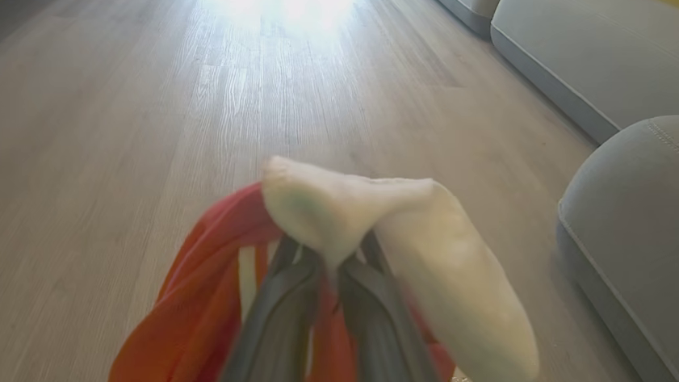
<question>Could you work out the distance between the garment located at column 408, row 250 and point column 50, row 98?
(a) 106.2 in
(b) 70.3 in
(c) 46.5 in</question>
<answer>c</answer>
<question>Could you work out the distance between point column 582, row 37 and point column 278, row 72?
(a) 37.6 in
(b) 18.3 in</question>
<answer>a</answer>
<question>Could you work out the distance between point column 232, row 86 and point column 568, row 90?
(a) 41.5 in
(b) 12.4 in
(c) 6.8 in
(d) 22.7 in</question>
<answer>a</answer>
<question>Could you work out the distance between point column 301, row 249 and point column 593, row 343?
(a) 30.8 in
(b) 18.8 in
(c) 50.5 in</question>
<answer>a</answer>
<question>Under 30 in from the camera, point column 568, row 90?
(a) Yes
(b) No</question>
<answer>b</answer>
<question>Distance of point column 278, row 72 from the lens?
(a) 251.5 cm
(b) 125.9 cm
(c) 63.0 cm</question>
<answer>b</answer>
